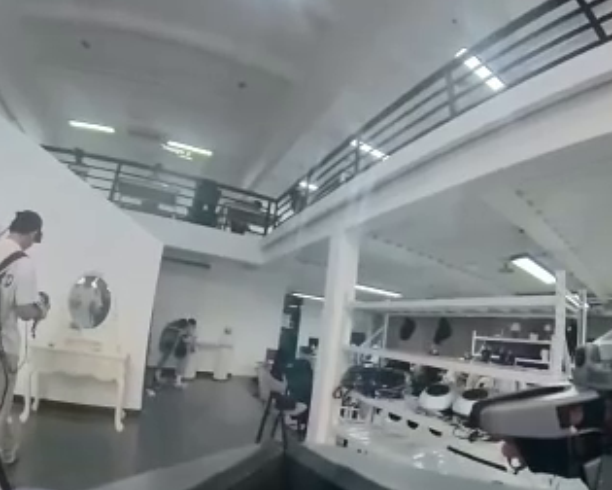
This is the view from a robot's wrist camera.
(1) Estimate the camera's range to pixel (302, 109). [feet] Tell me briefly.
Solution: 18.6ft, roughly.
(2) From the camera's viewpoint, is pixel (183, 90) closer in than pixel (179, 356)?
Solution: no
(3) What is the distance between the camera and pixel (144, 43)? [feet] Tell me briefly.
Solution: The depth is 14.4ft.
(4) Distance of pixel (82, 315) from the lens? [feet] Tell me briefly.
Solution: It's roughly 8.1ft from the lens.
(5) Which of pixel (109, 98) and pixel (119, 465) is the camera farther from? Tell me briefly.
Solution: Looks like pixel (109, 98).
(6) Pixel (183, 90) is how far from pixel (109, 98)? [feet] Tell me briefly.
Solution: About 5.5ft apart.
